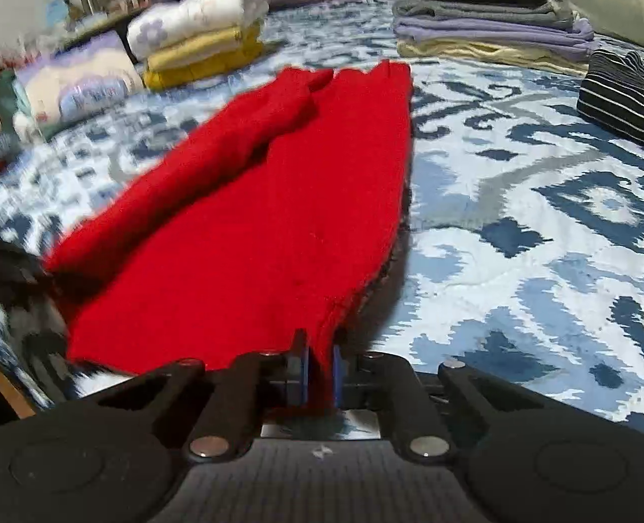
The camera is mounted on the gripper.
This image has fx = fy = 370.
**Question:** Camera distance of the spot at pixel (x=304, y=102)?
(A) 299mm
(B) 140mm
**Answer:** A

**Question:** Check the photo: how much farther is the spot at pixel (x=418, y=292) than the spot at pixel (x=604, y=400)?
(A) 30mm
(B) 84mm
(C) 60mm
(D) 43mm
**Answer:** C

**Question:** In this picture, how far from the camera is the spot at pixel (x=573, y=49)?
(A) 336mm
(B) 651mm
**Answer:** A

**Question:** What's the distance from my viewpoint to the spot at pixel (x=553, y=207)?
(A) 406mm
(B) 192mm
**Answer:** B

